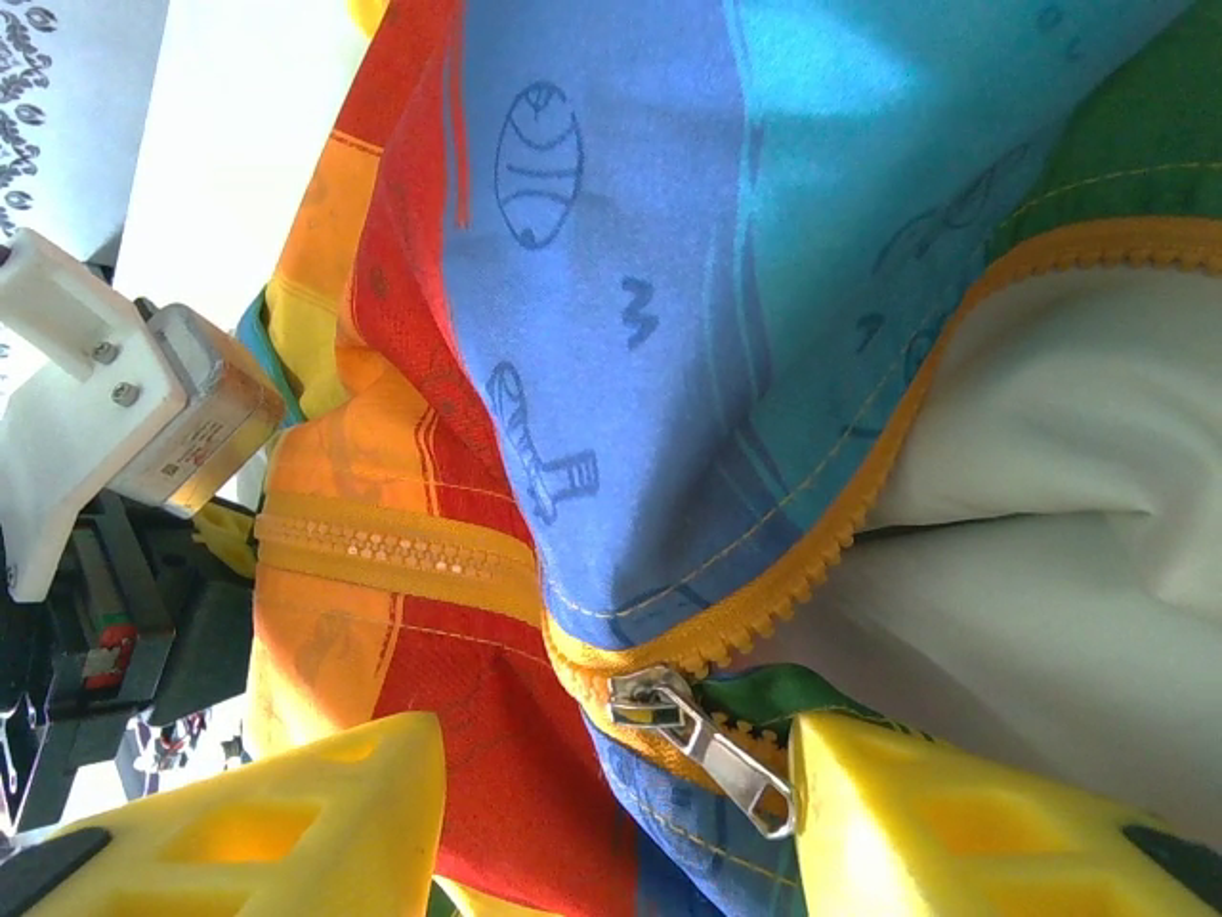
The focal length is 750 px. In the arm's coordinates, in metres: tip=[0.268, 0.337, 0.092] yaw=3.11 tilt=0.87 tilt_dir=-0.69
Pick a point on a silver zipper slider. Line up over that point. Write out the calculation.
Silver zipper slider: at (659, 696)
Where the gripper would land: (635, 743)
Error right in the image ≈ 0.004 m
Error up in the image ≈ 0.006 m
Image right, in the arm's axes = (cos(yaw), sin(yaw)) = (cos(3.11), sin(3.11)) = (-1.000, 0.032)
Image up, in the arm's axes = (-sin(yaw), cos(yaw)) = (-0.032, -1.000)
Move = error right × image right + error up × image up = 0.004 × (-1.000, 0.032) + 0.006 × (-0.032, -1.000) = (-0.004, -0.006) m
Goal = tip + move = (0.268, 0.337) + (-0.004, -0.006) = (0.264, 0.331) m
Distance to move = √((-0.004)² + (-0.006)²) = 0.007 m
Lined up before the move (within 0.02 m)? 0.007 < 0.02, so yes
